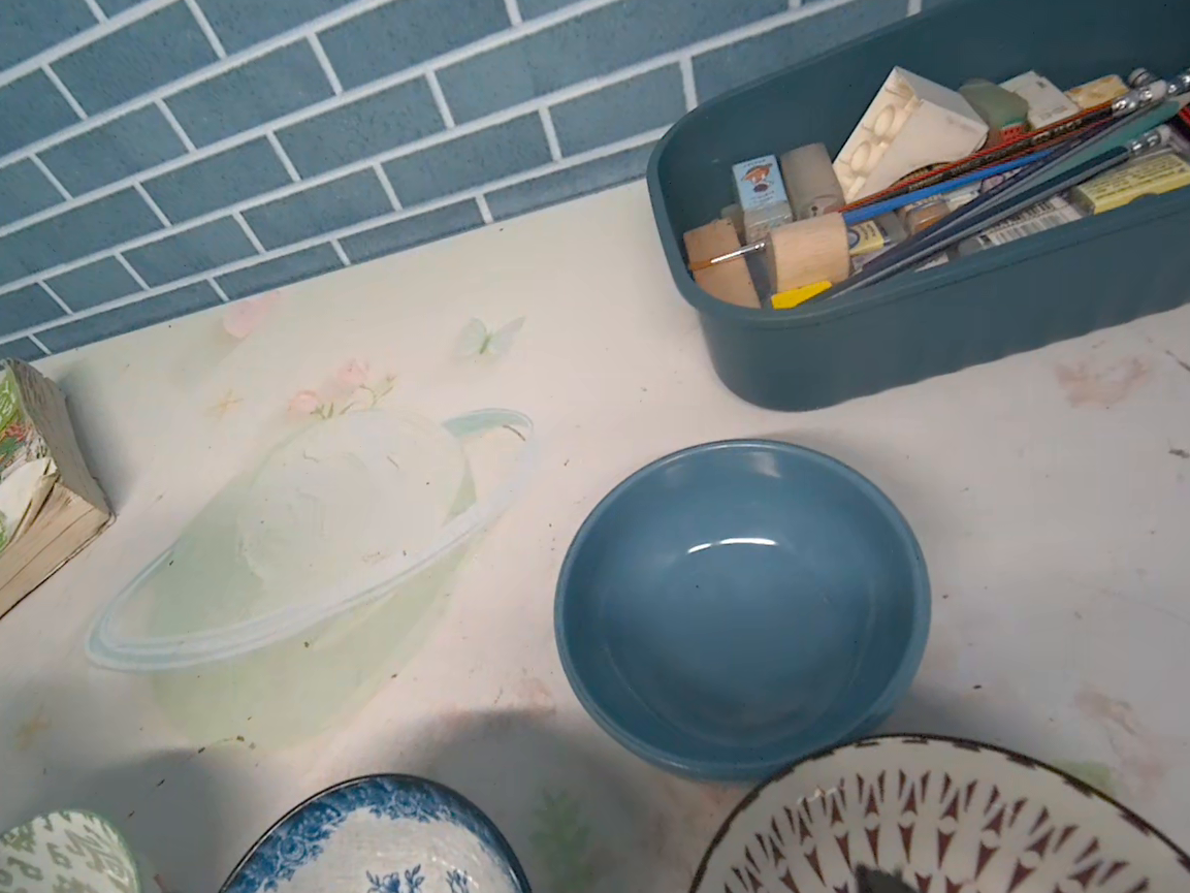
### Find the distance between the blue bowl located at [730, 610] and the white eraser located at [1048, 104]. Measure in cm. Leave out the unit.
26

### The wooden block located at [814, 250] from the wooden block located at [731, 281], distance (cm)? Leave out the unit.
4

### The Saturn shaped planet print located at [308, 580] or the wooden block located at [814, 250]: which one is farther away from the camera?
Saturn shaped planet print

